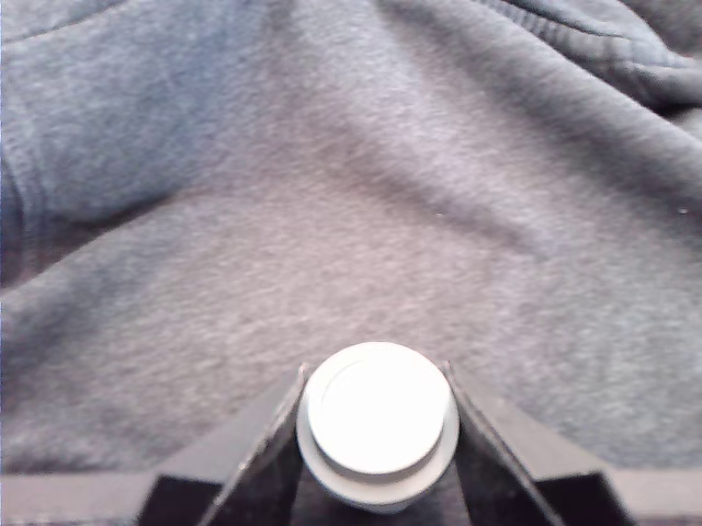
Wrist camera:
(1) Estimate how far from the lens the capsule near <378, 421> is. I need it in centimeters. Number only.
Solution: 10.1
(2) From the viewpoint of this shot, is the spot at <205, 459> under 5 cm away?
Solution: No
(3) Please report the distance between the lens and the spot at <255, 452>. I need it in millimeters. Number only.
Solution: 88
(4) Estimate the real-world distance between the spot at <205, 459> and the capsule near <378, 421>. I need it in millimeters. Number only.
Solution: 34
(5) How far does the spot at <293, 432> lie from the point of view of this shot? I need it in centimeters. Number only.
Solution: 11.0
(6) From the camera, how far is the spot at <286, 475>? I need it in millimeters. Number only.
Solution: 107
